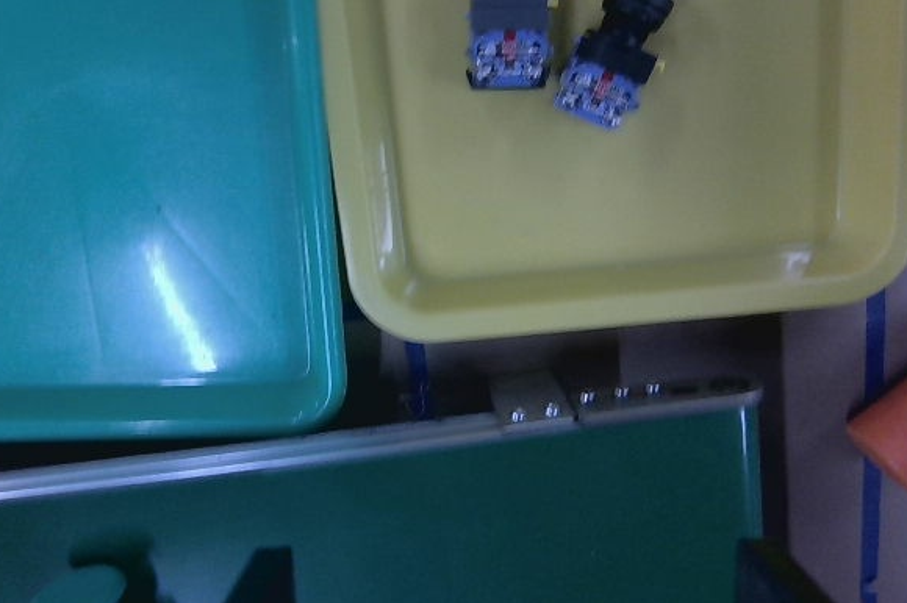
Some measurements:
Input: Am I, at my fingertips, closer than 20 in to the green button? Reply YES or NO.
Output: YES
